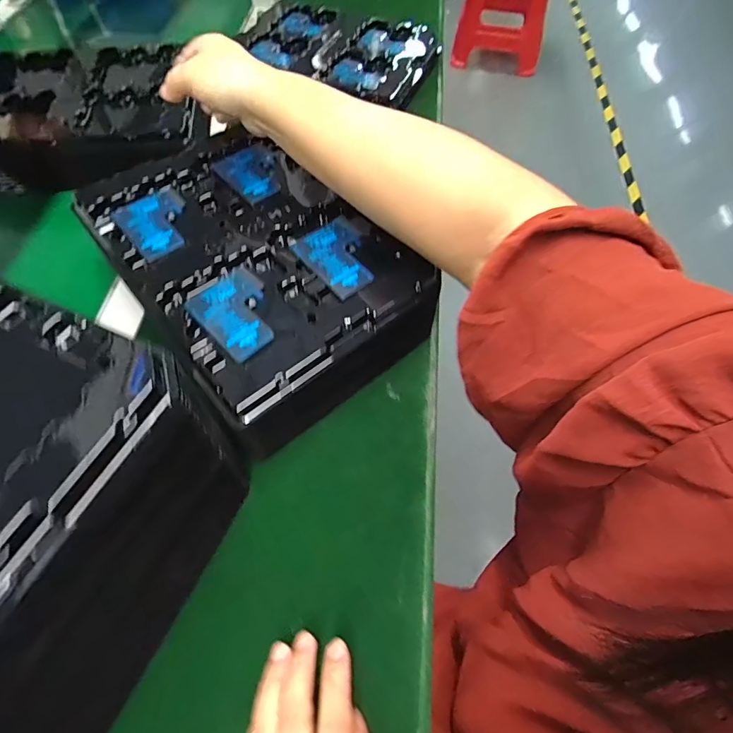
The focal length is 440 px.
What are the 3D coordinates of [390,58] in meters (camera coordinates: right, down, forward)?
(0.036, -0.459, 0.654)

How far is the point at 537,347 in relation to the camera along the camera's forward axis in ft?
0.828

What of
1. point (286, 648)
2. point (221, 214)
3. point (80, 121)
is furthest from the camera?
point (80, 121)

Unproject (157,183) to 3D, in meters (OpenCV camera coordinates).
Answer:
(-0.201, -0.176, 0.421)

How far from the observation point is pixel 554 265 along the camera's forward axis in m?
0.245

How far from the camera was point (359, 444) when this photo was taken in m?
0.379

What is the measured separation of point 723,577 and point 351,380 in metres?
0.386

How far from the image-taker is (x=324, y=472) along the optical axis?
366 mm

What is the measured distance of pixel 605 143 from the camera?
1892mm

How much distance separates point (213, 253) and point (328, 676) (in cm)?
31.6

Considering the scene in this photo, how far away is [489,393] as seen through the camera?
11.47 inches

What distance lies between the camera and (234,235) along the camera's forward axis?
1.254 ft

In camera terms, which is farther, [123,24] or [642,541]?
[123,24]

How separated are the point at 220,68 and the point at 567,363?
330 millimetres

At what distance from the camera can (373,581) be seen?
324 mm

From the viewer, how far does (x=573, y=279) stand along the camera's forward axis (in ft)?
0.786

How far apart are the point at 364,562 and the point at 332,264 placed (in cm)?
23.9

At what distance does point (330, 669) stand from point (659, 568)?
18.3 centimetres

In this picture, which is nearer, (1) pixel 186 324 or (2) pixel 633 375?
(2) pixel 633 375

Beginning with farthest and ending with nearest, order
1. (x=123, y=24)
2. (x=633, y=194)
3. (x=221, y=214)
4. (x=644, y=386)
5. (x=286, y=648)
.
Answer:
(x=633, y=194) > (x=123, y=24) > (x=221, y=214) > (x=286, y=648) > (x=644, y=386)

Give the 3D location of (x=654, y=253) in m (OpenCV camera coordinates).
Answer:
(0.169, -0.066, 0.256)

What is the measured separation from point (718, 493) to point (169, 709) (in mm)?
340

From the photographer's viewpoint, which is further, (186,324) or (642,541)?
(186,324)
